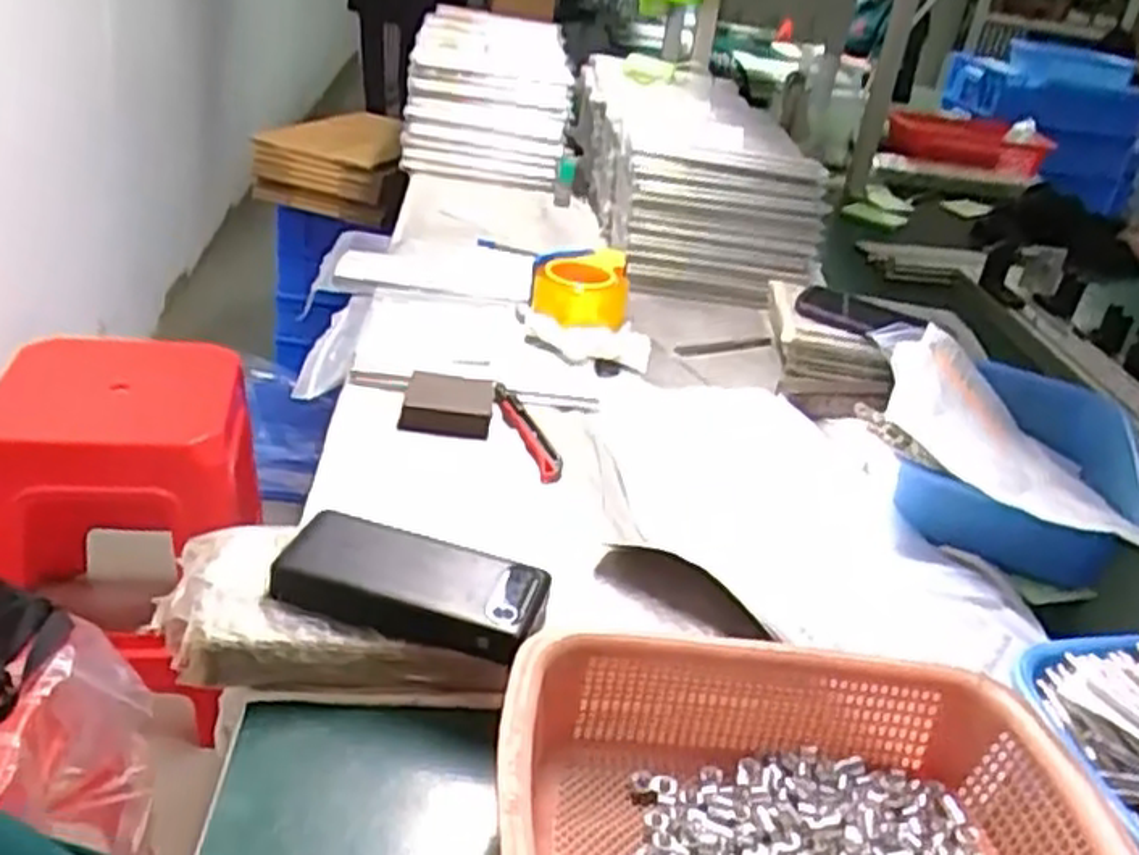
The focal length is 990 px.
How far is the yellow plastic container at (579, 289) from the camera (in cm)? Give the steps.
Endpoints: (530, 290), (628, 290)
Actual span ~ 11.1 cm
Span in pixels = 628 - 530 = 98 px
Depth = focal length * actual span / span in pixels = 990 * 11.1 / 98 = 112.1 cm
